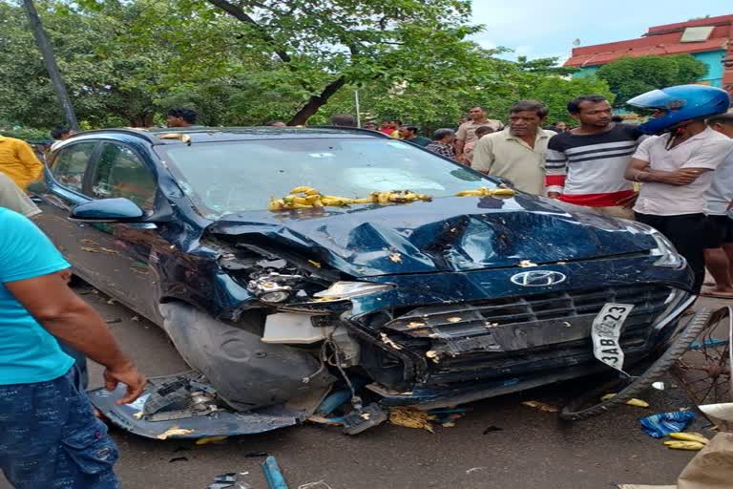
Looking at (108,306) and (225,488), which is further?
(108,306)

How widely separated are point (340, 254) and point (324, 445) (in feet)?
2.93

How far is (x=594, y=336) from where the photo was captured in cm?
256

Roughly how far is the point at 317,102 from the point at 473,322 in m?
8.46

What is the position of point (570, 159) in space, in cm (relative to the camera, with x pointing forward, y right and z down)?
(436, 148, -62)

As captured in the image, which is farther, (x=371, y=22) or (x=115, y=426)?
(x=371, y=22)

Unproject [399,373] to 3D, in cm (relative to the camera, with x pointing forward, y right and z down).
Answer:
(248, 14, 53)

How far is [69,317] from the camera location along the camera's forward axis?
1.59 metres

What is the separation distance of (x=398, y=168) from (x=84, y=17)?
1851 cm

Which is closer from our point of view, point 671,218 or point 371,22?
point 671,218

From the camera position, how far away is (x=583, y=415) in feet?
8.86

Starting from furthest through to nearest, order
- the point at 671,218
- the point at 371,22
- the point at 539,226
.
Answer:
1. the point at 371,22
2. the point at 671,218
3. the point at 539,226

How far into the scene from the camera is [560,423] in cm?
284

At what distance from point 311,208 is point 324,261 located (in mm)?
573

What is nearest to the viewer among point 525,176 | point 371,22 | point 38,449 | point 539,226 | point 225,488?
point 38,449

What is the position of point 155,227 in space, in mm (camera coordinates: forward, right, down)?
(3174, -1116, -88)

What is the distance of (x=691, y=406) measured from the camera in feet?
9.80

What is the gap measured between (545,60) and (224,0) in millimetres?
36853

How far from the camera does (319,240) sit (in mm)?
2582

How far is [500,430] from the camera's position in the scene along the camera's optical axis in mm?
2795

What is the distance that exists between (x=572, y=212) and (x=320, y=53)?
678 cm

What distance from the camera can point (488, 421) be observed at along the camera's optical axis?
2877 millimetres

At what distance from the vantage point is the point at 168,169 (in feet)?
11.0
